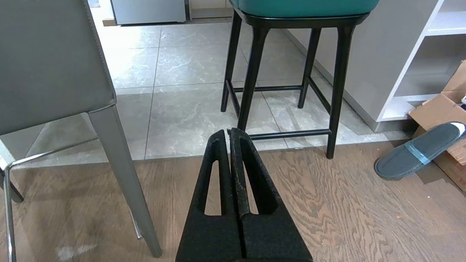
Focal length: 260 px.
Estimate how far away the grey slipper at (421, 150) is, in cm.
91.5
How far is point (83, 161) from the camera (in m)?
1.033
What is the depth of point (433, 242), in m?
0.765
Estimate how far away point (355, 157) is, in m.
1.027
